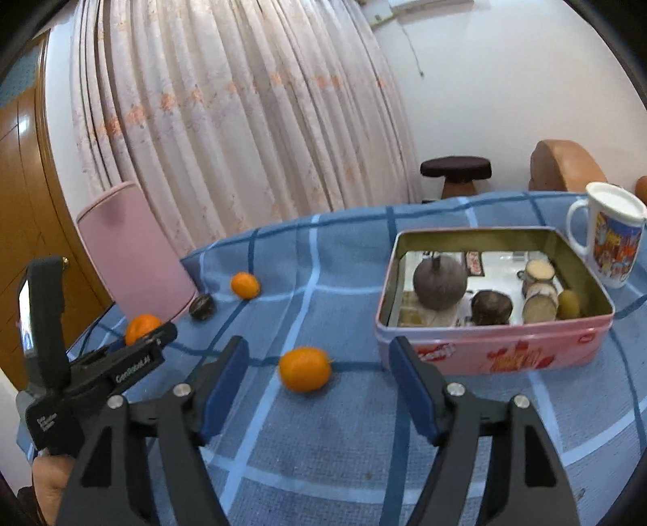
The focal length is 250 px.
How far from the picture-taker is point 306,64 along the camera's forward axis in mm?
1136

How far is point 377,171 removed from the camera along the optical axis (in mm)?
1835

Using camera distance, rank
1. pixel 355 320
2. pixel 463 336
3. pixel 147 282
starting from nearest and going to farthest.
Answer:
pixel 463 336 < pixel 355 320 < pixel 147 282

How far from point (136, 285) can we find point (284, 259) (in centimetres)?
22.3

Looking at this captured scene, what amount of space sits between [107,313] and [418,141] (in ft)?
8.754

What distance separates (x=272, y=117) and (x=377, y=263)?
124.8cm

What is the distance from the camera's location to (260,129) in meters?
1.104

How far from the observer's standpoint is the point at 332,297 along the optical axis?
0.270m

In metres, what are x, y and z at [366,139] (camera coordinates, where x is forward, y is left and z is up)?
(1.713, -0.406, 1.087)

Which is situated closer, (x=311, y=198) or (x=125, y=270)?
(x=125, y=270)

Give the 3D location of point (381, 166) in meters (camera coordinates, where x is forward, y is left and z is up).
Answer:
(1.863, -0.547, 0.914)

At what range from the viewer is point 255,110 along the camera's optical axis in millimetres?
1053

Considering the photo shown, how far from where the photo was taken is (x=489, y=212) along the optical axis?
0.799 ft

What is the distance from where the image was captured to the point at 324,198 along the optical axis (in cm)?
138.7

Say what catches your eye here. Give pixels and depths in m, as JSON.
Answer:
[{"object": "curtain", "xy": [243, 121], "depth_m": 1.011}]

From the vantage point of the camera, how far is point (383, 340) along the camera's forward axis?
0.514 ft

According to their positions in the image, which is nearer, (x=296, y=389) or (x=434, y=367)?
(x=434, y=367)

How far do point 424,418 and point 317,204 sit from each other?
4.587 feet
